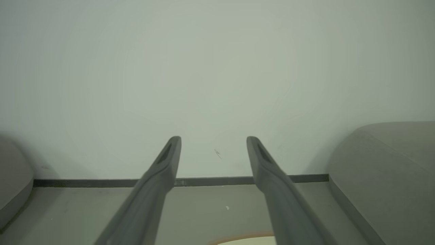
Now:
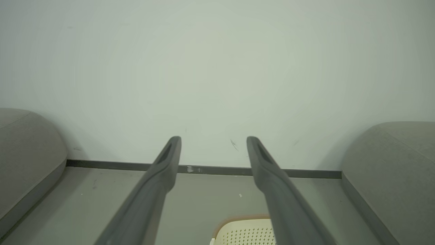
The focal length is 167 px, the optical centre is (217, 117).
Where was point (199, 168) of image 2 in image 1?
[183, 181]
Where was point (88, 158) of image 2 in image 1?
[59, 176]
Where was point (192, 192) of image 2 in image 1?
[176, 207]
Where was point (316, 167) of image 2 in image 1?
[303, 171]
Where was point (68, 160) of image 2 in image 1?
[35, 180]
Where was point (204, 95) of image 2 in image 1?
[184, 104]
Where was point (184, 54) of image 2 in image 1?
[159, 61]
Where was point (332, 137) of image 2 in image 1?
[317, 141]
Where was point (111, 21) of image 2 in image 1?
[74, 26]
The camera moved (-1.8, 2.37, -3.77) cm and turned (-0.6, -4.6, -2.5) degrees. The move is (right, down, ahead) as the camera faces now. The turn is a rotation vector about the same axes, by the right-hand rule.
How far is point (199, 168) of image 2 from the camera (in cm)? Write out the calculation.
Match in image 1: (183, 181)
Lens distortion: small
With the camera's turn undone = (183, 181) rotated by (0.6, 4.6, 2.5) degrees = (194, 177)
Parallax in y = 177 − 168 = 9 px, too small to triangulate
Depth ≈ 74.6 cm
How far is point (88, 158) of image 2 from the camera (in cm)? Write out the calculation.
Match in image 1: (59, 176)
Lens distortion: too large to triangulate
Depth ≈ 76.3 cm
